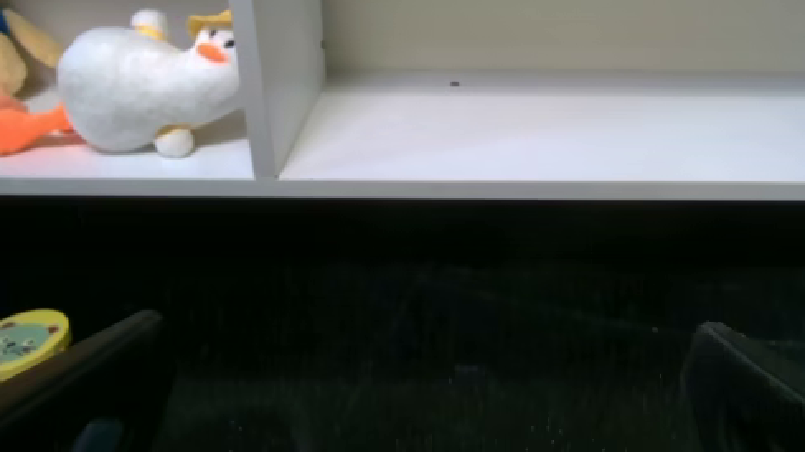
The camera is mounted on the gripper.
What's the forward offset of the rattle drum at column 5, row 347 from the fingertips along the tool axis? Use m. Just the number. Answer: 0.132
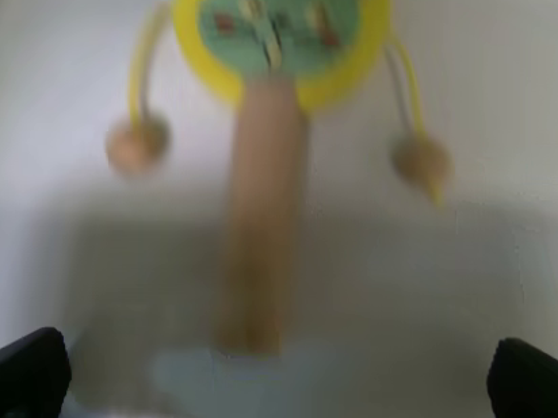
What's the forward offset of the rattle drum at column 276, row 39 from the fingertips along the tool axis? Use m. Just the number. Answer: 0.046
